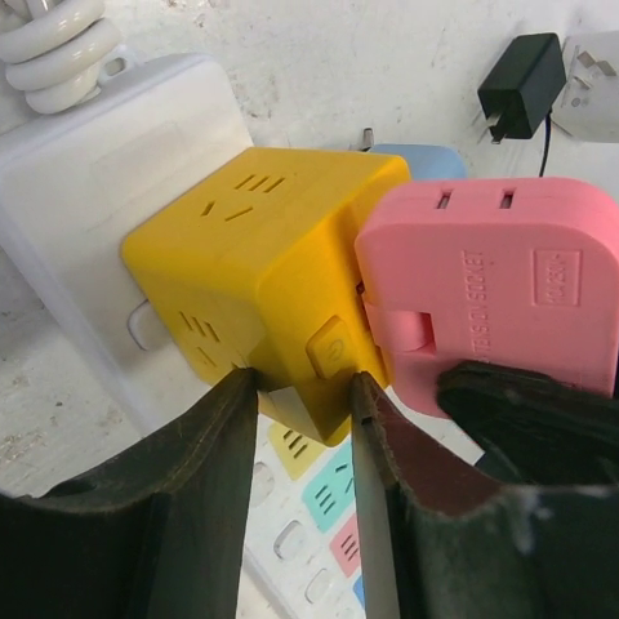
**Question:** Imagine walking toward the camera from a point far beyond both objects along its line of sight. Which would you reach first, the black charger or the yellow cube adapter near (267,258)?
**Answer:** the black charger

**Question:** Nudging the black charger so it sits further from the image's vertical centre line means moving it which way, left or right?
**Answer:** right

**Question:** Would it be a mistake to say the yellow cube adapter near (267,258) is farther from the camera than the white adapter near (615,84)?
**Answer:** yes

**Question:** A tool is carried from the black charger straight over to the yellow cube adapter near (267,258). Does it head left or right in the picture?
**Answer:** left

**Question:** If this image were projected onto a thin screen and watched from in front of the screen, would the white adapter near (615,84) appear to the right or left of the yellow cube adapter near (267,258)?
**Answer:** right

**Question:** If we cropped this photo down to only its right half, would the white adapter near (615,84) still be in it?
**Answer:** yes

